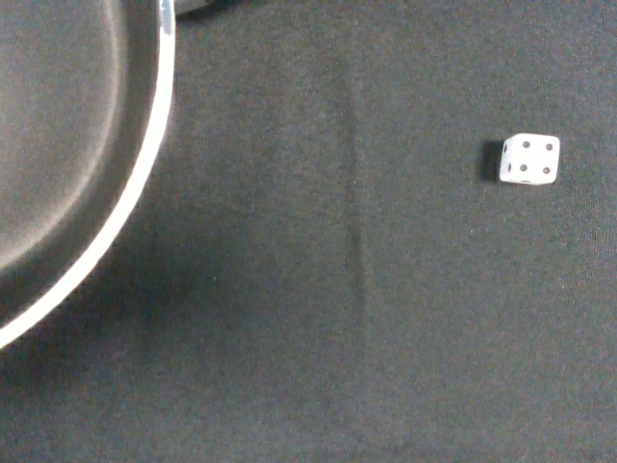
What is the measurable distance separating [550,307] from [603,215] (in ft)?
0.133

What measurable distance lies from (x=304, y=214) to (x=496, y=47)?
0.099m

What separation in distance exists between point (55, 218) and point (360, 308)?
12.4 cm

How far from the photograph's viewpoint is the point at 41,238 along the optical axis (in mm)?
231

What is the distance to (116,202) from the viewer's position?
7.76 inches

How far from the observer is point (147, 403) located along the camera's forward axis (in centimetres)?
23.0

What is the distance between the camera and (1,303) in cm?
21.8

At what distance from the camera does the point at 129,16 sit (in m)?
0.227

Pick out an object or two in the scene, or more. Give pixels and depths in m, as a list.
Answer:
- small white die (529,158): 0.220 m

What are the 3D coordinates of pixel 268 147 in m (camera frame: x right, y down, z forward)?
(-0.016, -0.034, 0.230)

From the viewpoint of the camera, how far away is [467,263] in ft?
0.751

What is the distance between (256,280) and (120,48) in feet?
0.344

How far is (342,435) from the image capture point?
9.02 inches

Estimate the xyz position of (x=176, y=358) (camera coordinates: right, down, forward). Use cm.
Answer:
(-5.2, 4.9, 23.0)

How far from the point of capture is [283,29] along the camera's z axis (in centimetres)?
23.1
